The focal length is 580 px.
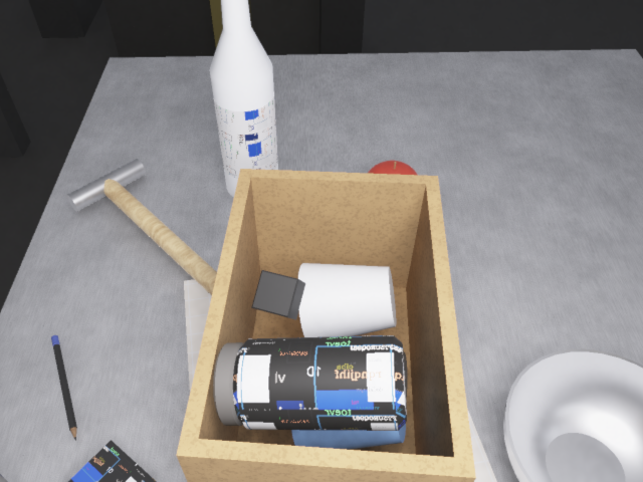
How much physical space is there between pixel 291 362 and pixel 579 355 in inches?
12.26

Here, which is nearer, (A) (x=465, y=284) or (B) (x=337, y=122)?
(A) (x=465, y=284)

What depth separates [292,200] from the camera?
1.988 ft

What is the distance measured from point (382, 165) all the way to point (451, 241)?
0.438 feet

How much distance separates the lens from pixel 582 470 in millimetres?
559

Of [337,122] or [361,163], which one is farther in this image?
[337,122]

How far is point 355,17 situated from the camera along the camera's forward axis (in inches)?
93.24

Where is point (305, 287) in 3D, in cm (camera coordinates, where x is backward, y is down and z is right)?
(-53.9, 4.3, -1.5)

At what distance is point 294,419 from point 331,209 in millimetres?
256

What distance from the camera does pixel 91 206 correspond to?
79.9cm

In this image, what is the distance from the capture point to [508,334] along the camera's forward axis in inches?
26.21

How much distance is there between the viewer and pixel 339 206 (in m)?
0.61

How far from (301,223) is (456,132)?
40.0cm

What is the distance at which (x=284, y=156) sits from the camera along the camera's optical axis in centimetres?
87.7

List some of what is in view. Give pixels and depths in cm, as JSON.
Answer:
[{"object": "jar", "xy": [311, 384], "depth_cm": 40.9}, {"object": "pencil", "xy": [64, 386], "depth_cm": 60.4}, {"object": "block", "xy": [278, 294], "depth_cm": 50.4}, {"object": "hammer", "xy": [143, 219], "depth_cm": 74.7}]

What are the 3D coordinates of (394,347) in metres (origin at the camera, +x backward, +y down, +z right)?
(-0.416, 0.076, 0.052)

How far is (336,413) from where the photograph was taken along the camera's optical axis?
409 millimetres

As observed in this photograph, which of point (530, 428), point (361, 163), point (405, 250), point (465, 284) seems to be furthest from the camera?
point (361, 163)
